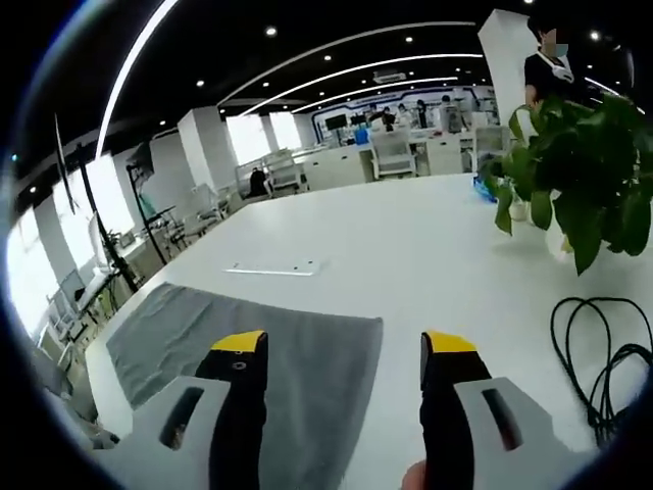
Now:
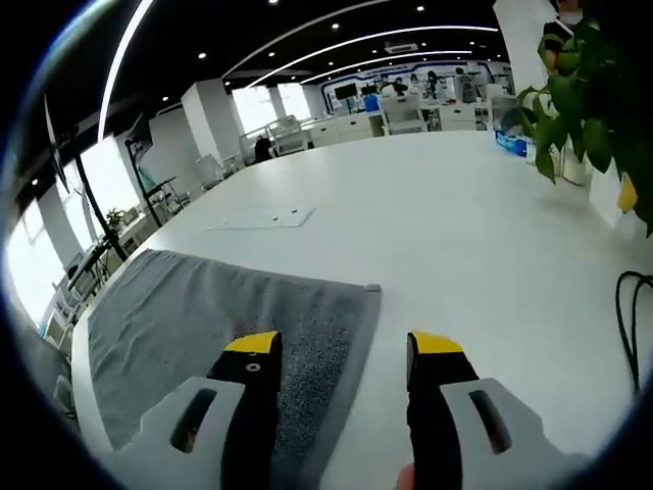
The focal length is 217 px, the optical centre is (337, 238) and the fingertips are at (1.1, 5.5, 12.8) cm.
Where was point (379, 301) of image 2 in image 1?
[381, 331]
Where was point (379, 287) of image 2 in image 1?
[380, 319]
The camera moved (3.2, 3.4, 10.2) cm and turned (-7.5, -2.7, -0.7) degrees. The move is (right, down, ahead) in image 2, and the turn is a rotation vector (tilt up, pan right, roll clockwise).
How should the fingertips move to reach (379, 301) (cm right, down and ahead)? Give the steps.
Same point in image 1: (381, 331)
Lens distortion: small
Corrected for the turn = (381, 331) rotated by (7.5, 2.7, 0.7) degrees = (389, 300)
Shift in x = 389 - 379 = 10 px
Pixels from centre = 389 - 337 = 52 px
Depth = (focal length * move right - pixels from centre * move ahead) / shift = (217 * 3.2 - 52 * 10.2) / 10 = (694.4 - 530.4) / 10 = 164 / 10 = 16.4 cm
Right of the camera ≈ 3.3 cm
Down from the camera ≈ 4.9 cm
From the fingertips = (right, down, depth) - fingertips = (3.3, 4.9, 16.4) - (1.1, 5.5, 12.8) = (2.2, -0.6, 3.6) cm
Between the fingers? no
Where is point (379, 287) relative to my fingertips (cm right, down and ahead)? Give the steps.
Same point in image 1: (380, 319)
Lens distortion: small
Corrected for the turn = (380, 319) rotated by (7.5, 2.7, 0.7) degrees = (388, 289)
Shift in x = 388 - 379 = 9 px, too small to triangulate
Depth by eye ≈ 18.1 cm
Right of the camera = (x - centre x) * depth / focal length = (379 - 337) * 18.1 / 217 = 3.5 cm
Down from the camera = (y - centre y) * depth / focal length = (287 - 238) * 18.1 / 217 = 4.1 cm
From the fingertips = (right, down, depth) - fingertips = (3.5, 4.1, 18.1) - (1.1, 5.5, 12.8) = (2.4, -1.4, 5.3) cm
Between the fingers? no
